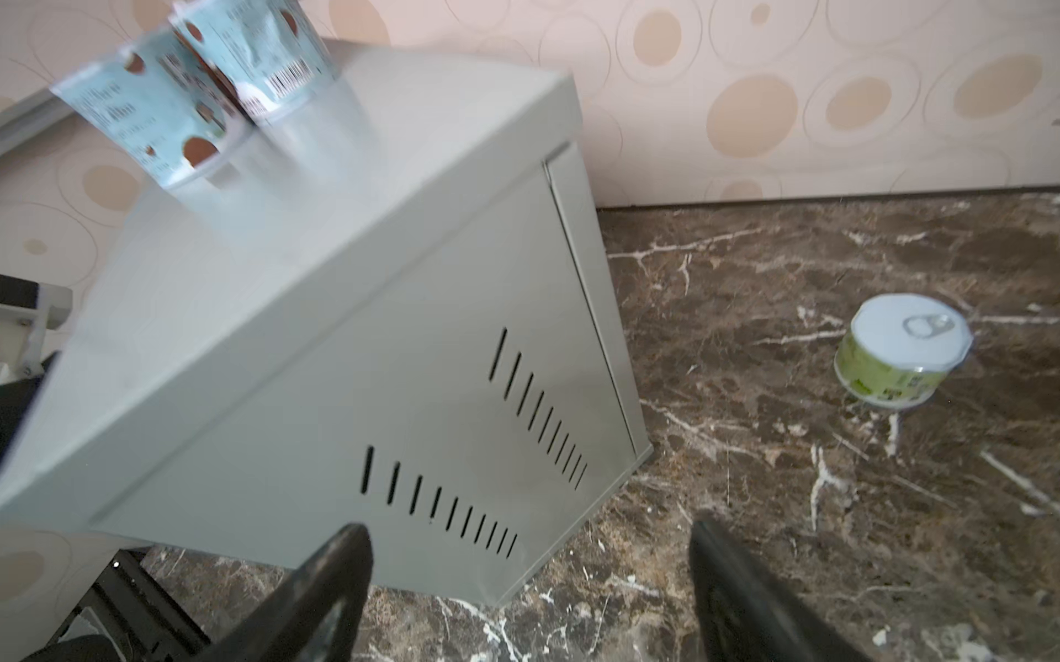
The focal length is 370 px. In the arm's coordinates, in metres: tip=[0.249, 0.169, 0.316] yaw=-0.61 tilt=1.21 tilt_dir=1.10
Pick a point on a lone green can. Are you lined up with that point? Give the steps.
Lone green can: pixel (906, 349)
Where the gripper would land, going straight down: (650, 628)
Offset right in the image ≈ 0.251 m
Offset up in the image ≈ 0.162 m
Image right, in the arm's axes = (cos(yaw), sin(yaw)) = (cos(-0.61), sin(-0.61)) = (0.820, -0.573)
Image up, in the arm's axes = (-sin(yaw), cos(yaw)) = (0.573, 0.820)
Move = offset right × image right + offset up × image up = 0.251 × (0.820, -0.573) + 0.162 × (0.573, 0.820) = (0.299, -0.011) m
Goal = tip + move = (0.249, 0.169) + (0.299, -0.011) = (0.548, 0.158) m
Length of the move = √(0.299² + (-0.011)²) = 0.299 m
Lined up (within 0.02 m)? 0.299 ≥ 0.02, so no
